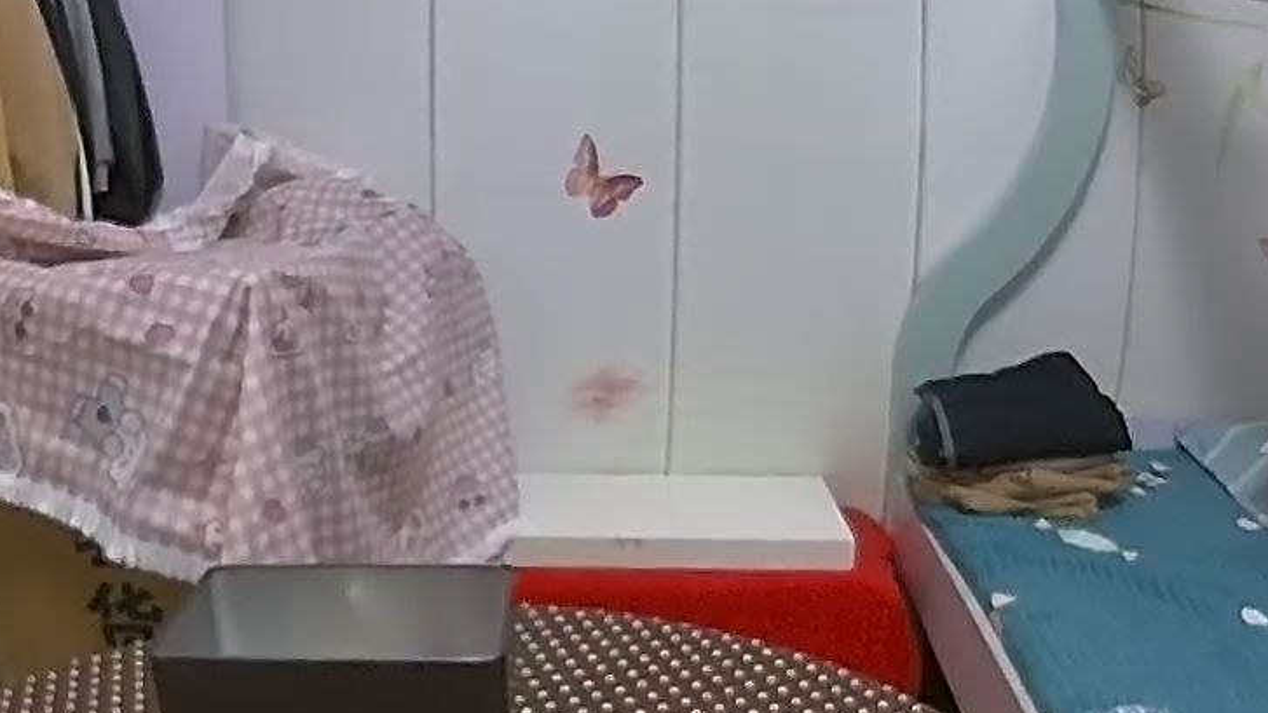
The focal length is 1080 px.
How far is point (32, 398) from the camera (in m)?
1.130
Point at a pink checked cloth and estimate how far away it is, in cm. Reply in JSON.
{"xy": [269, 370], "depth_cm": 107.6}
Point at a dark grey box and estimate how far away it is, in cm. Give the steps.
Pixel: (327, 684)
Endpoints: (156, 685), (508, 685)
Apparent span = 508 - 156 = 352 px
Actual span: about 14.2 cm
Depth = focal length * actual span / apparent span = 1080 * 14.2 / 352 = 43.6 cm
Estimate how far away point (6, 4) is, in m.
1.275
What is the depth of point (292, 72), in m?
1.718
